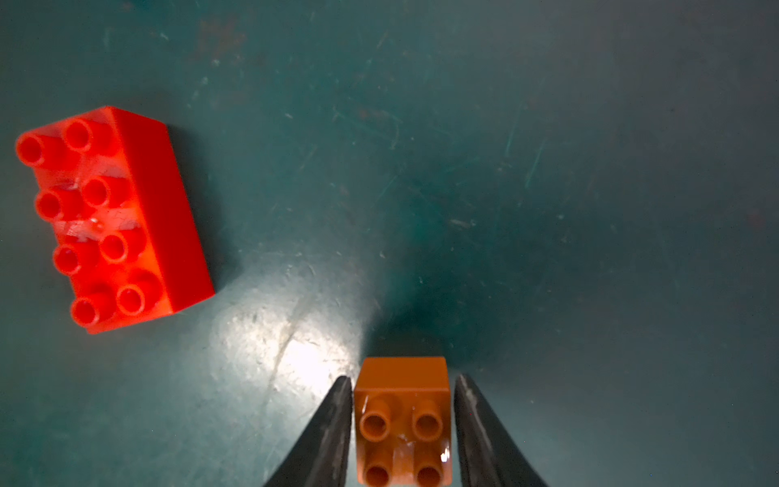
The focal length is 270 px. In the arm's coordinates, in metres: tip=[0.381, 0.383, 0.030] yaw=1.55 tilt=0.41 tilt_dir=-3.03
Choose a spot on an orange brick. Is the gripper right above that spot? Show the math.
Orange brick: at (401, 389)
Going straight down, the gripper lands at: (393, 396)
Gap right in the picture ≈ 0.003 m
Gap up in the picture ≈ 0.010 m
Picture right, in the arm's axes = (cos(yaw), sin(yaw)) = (cos(1.55), sin(1.55)) = (0.021, 1.000)
Picture up, in the arm's axes = (-sin(yaw), cos(yaw)) = (-1.000, 0.021)
Move = gap right * picture right + gap up * picture up = 0.003 * (0.021, 1.000) + 0.010 * (-1.000, 0.021) = (-0.010, 0.003) m
Goal = tip + move = (0.381, 0.383) + (-0.010, 0.003) = (0.371, 0.386) m
Length of the move = sqrt((-0.010)^2 + 0.003^2) = 0.010 m
Lined up (within 0.02 m)? 0.010 < 0.02, so yes
